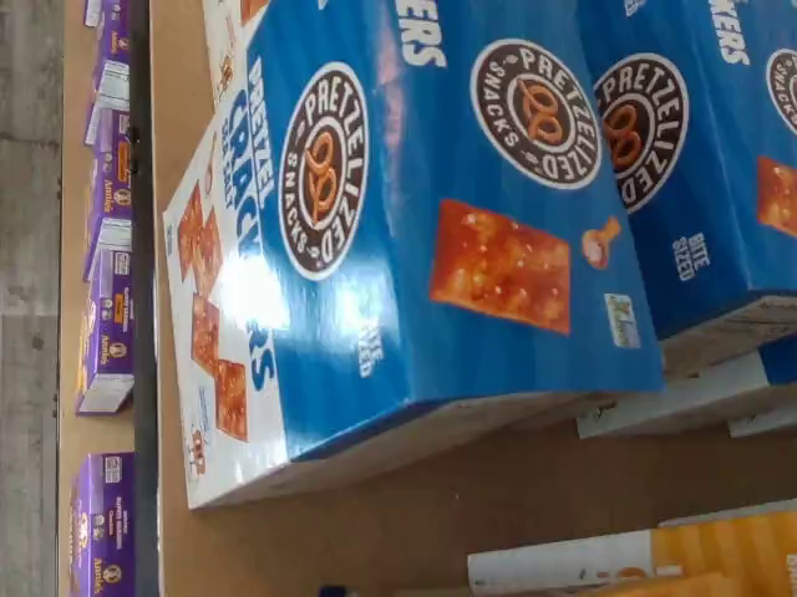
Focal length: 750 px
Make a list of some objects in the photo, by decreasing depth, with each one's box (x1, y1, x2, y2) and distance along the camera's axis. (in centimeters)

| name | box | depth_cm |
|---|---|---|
| purple snack box | [85, 0, 130, 146] | 90.3 |
| purple snack box | [83, 109, 132, 280] | 83.2 |
| purple snack box | [76, 250, 134, 414] | 76.5 |
| purple snack box | [68, 453, 134, 597] | 70.9 |
| blue pretzel cracker box | [578, 336, 797, 438] | 32.6 |
| blue pretzel cracker box | [579, 0, 797, 374] | 23.7 |
| yellow and white box | [468, 511, 797, 597] | 22.4 |
| blue pretzel cracker box | [164, 0, 661, 506] | 16.1 |

